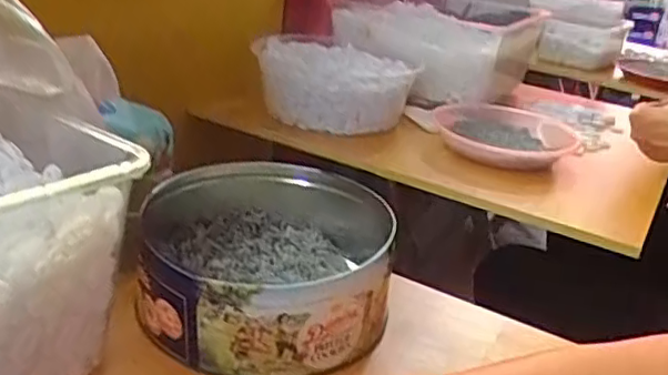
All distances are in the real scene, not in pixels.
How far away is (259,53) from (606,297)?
0.599 meters

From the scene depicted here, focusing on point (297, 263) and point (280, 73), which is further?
point (280, 73)

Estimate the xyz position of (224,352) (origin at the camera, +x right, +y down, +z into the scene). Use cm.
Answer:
(-6.9, 10.4, 42.0)

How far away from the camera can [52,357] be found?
1.266 feet

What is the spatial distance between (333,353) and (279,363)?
0.039 meters

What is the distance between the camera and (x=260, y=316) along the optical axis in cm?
40.4

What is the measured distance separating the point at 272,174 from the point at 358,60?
0.392m

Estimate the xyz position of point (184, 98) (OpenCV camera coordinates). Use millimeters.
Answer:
(-212, -127, 943)

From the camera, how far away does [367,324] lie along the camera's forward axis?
0.452m

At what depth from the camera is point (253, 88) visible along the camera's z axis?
90.3 centimetres

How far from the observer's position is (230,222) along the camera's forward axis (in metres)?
0.570

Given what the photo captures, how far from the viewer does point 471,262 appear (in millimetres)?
1164

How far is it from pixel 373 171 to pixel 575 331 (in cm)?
43.7

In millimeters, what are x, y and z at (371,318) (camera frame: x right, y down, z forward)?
(25, 89, 452)

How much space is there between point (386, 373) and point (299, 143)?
1.491 ft

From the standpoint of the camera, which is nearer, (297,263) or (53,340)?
(53,340)

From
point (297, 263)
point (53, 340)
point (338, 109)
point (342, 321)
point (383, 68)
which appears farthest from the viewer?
point (383, 68)

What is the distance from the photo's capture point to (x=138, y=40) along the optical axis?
0.928 metres

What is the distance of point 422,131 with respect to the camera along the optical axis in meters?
0.950

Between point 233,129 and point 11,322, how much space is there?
0.575 meters

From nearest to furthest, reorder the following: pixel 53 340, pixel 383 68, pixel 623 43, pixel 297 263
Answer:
pixel 53 340, pixel 297 263, pixel 383 68, pixel 623 43

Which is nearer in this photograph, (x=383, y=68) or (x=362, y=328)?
(x=362, y=328)

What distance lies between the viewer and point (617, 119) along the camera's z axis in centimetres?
105.0
